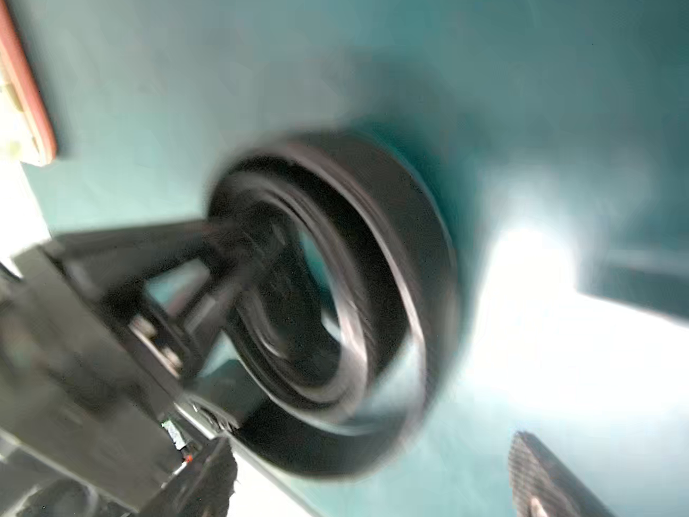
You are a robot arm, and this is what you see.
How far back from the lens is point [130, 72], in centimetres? Roughly 25.1 cm.
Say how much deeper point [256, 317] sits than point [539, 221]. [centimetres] Roughly 5.6 cm.
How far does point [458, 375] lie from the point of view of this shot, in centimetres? Roughly 16.1 cm.
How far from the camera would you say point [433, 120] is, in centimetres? Roughly 13.0 cm.
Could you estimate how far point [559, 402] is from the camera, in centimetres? Roughly 13.5 cm.
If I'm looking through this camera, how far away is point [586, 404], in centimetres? Roughly 12.9 cm.
